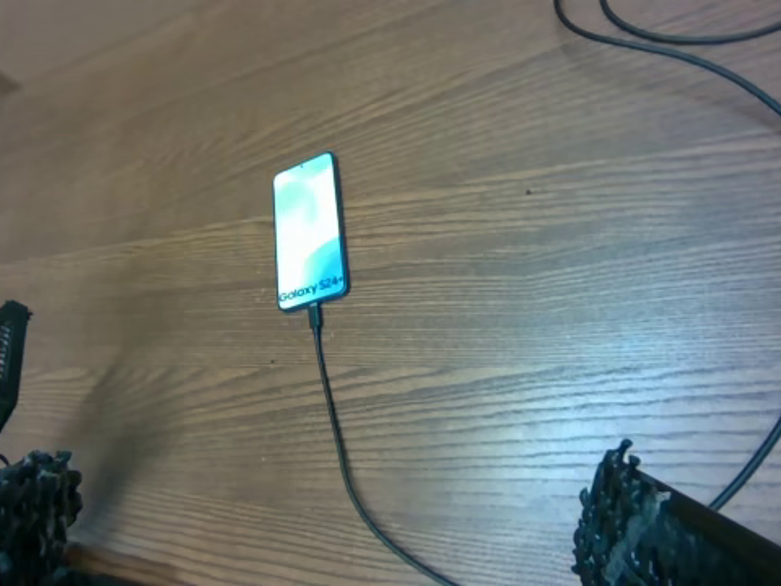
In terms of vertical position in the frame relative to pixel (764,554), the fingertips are further up.
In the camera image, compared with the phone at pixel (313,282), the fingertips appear lower.
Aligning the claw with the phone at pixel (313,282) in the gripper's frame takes 2 centimeters to the left and 13 centimeters down.
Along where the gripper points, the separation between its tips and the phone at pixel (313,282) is 38 centimeters.
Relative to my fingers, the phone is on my left.
